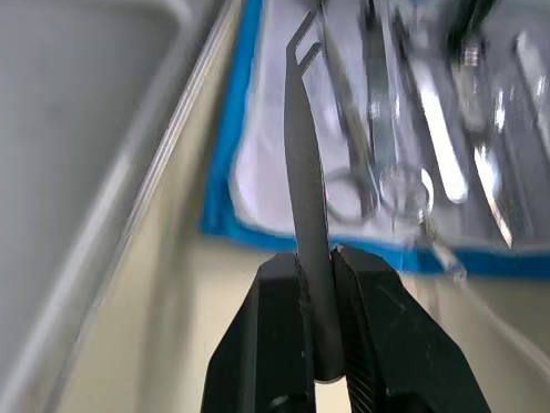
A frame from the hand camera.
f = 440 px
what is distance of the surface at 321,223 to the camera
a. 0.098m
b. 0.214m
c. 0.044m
a
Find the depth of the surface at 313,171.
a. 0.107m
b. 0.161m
a
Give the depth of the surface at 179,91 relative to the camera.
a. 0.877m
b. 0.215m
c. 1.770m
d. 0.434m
b
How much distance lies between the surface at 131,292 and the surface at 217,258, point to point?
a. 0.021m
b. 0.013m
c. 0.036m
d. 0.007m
c
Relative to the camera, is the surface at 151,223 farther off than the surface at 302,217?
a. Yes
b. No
a
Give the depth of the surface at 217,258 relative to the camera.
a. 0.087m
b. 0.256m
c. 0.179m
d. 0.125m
c
